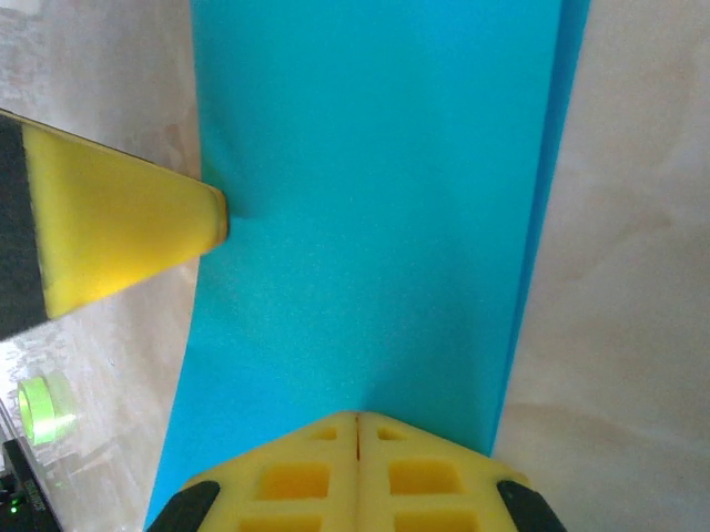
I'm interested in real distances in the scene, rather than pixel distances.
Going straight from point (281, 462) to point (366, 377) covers 1.1 inches.
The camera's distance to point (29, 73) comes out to 9.5 inches.
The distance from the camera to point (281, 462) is 2.8 inches.
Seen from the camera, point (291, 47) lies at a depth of 3.7 inches.
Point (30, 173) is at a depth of 3.0 inches.
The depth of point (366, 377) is 3.6 inches.
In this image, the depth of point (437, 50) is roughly 2.8 inches.
